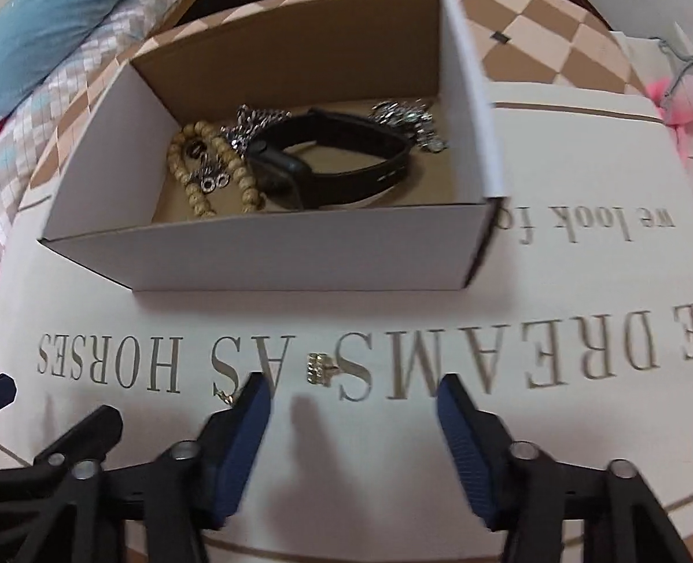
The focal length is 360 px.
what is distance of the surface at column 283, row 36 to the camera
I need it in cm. Approx. 14.8 centimeters
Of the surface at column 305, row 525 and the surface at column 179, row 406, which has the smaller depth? The surface at column 305, row 525
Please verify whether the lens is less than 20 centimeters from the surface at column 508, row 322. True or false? True
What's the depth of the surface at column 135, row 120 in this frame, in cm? Approx. 16.5 centimeters
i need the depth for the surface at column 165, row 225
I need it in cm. Approx. 9.8 centimeters
